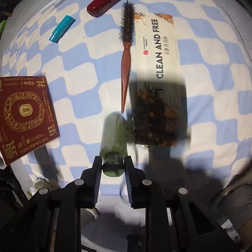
Query: depth from camera for the checked cloth at [80, 81]
Result: 0.208 meters
Query: delta depth the point at [108, 197] vs the point at [117, 88]?
Result: 0.063 meters
Query: I'd like to know how much farther the point at [78, 162] is than the point at [180, 46] from where the camera is.
Result: 0.110 meters
Query: i need the depth for the point at [100, 50]
Result: 0.185 meters
Query: Checking: how far is the point at [76, 131] from my camera right now?
Result: 0.237 meters
Query: Is the camera more than 0.1 meters away from the point at [176, 69]?
Result: Yes
Query: If you measured straight from the point at [117, 88] to the checked cloth at [80, 81] with a ruler, what would you get?
Result: 0.077 meters
